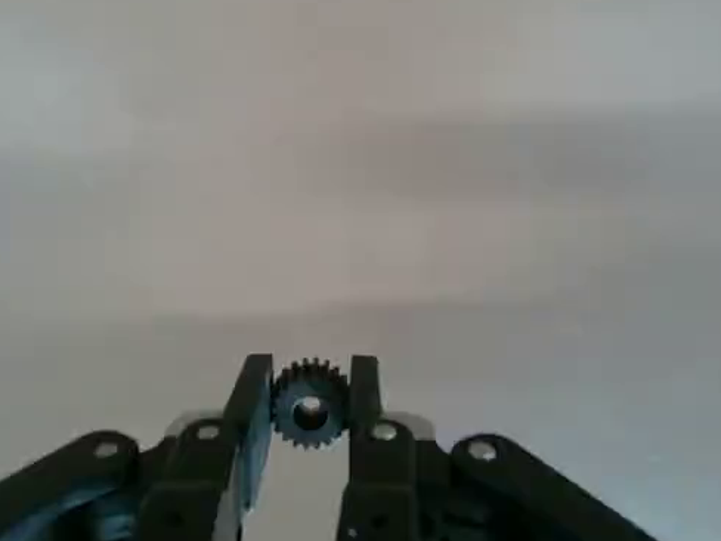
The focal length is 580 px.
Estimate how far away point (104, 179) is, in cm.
21.3
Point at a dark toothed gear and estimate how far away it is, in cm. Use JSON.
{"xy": [309, 390], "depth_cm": 14.5}
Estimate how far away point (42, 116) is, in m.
0.209
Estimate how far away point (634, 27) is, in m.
0.212
